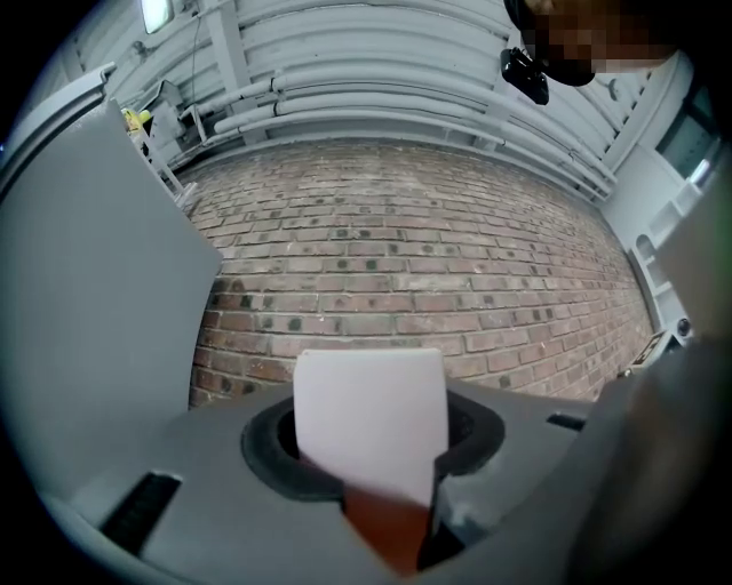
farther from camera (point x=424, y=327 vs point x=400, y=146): point x=400, y=146
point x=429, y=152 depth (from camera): 85.0 cm
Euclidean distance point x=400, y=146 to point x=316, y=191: 66.4 cm
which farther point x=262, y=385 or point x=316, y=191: point x=316, y=191
